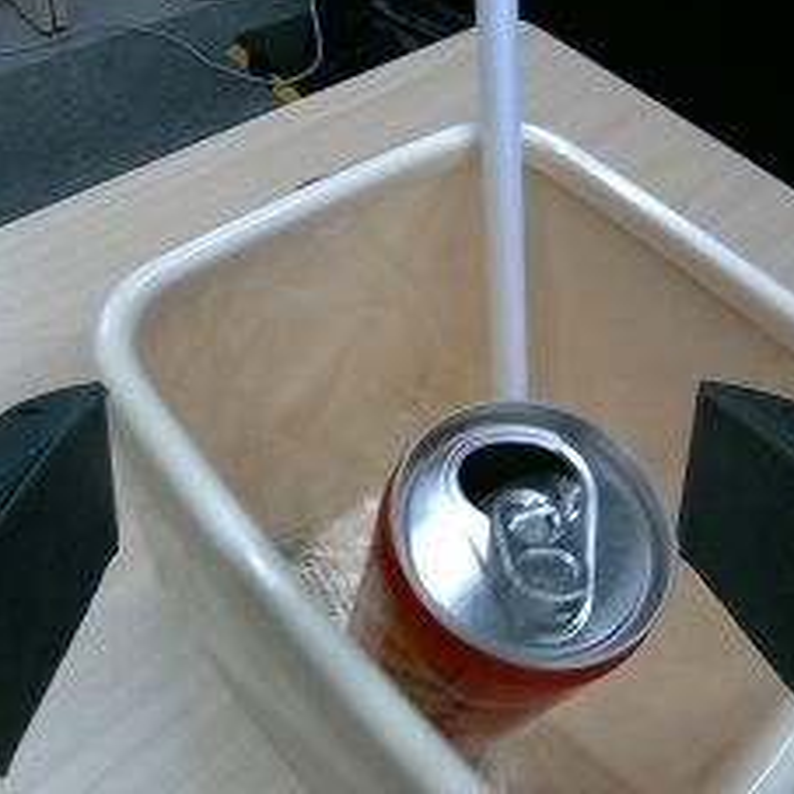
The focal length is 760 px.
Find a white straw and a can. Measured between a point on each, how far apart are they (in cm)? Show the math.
White straw: pixel (505, 236), depth: about 21.5 cm
Can: pixel (515, 582), depth: about 13.7 cm
Difference across the image: about 7.8 cm
Depth difference = 21.5 - 13.7 = 7.8 cm
Total distance = sqrt(difference across the image^2 + depth difference^2) = sqrt(7.8^2 + 7.8^2) = 11.0 cm
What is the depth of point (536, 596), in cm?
13.6
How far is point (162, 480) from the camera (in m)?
0.14
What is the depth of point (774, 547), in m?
0.08
